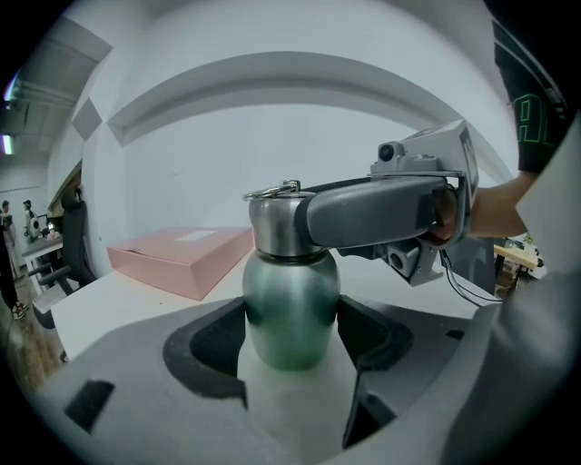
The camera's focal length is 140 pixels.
Query: the depth at the green travel cup @ (x=290, y=300)?
Result: about 6.5 cm
Query: What depth does the camera see the point at (x=261, y=185) at?
Result: about 53.4 cm
Query: Can you tell if the point at (x=231, y=192) is closer to the camera than the point at (x=388, y=276)? Answer yes or no.
Result: no
Query: dist the green travel cup @ (x=290, y=300) to the point at (x=203, y=128)?
Result: about 76.5 cm
Query: Looking at this photo, is the point at (x=203, y=128) farther from the camera than the point at (x=279, y=343)? Answer yes or no.
Result: yes
Query: Tell me the distance between the camera and the point at (x=196, y=147).
Result: about 49.4 cm
Query: Find the depth of the point at (x=229, y=257).
Result: about 25.1 cm
